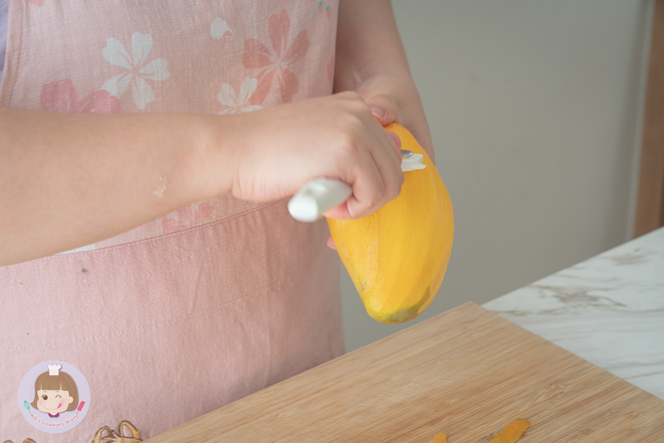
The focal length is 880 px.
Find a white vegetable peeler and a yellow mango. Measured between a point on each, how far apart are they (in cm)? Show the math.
White vegetable peeler: at (336, 192), depth ≈ 78.5 cm
Yellow mango: at (401, 244), depth ≈ 89.1 cm
Offset in the image plane ≈ 8.3 cm
Depth offset = 89.1 − 78.5 = 10.6 cm
Straight-line distance = √(offset in the image plane² + depth offset²) = √(8.3² + 10.6²) = 13.5 cm
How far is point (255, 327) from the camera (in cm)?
112.0
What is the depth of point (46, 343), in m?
1.00
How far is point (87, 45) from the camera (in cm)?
92.5
